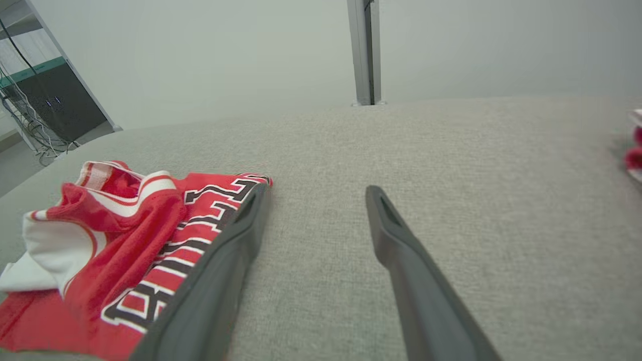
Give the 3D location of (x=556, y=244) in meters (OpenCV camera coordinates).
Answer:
(0.148, 0.042, 0.148)

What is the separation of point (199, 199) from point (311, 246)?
0.094m

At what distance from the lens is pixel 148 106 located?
861 mm

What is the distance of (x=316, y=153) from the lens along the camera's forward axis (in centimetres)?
27.6

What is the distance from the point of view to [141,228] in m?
0.163

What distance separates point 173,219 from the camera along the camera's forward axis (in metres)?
0.174

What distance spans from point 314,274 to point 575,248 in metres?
0.163

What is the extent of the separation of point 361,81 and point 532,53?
1.203 feet

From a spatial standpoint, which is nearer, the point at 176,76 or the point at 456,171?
the point at 456,171

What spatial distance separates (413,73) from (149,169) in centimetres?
57.9

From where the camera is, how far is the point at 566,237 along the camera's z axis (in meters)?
0.151

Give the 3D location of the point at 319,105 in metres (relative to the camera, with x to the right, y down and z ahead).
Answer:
(0.001, -0.205, 0.694)

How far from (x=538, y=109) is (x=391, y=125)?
17.2 cm

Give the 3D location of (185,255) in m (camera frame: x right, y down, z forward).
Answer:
(-0.083, 0.048, 0.151)

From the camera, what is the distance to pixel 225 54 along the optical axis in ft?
2.209

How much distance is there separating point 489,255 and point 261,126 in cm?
32.6

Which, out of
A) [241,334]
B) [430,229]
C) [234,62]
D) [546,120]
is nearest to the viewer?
[241,334]

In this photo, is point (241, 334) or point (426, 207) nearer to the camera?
point (241, 334)

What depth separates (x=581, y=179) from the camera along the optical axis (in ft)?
0.603

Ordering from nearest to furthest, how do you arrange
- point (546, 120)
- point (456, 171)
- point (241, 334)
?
1. point (241, 334)
2. point (456, 171)
3. point (546, 120)

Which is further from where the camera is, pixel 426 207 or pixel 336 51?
pixel 336 51

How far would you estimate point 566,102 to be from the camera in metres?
0.289

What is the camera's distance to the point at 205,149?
0.343 metres
